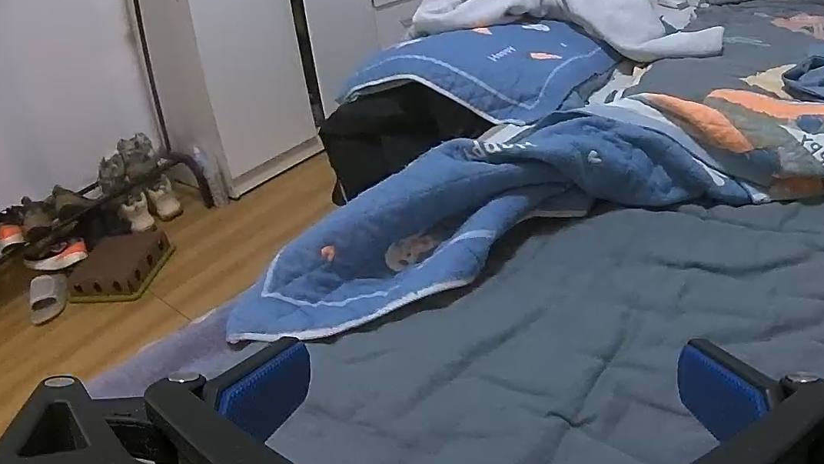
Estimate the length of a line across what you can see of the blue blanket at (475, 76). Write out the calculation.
Real span ≈ 47.9 cm
Endpoints: (344, 87), (613, 66)
Span in pixels = sqrt((613 - 344)^2 + (87 - 66)^2) = 270 px
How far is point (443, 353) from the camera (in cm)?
36.5
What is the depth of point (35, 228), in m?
1.277
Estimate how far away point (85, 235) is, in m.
1.452
